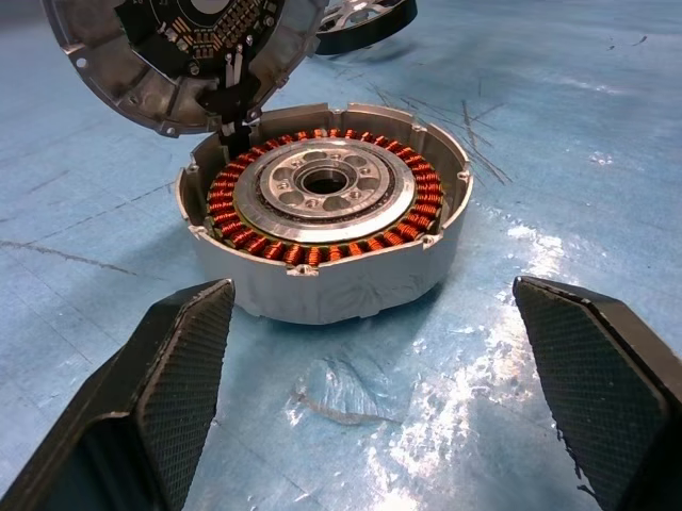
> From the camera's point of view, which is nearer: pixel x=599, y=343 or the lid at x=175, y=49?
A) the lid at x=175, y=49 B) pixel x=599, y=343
B
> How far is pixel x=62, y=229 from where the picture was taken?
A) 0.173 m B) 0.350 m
A
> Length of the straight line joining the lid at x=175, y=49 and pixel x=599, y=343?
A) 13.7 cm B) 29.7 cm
A
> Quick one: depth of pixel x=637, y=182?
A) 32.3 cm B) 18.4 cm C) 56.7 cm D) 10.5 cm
B
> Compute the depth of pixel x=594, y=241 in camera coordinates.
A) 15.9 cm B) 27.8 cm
A
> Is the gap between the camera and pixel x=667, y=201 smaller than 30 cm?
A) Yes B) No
A
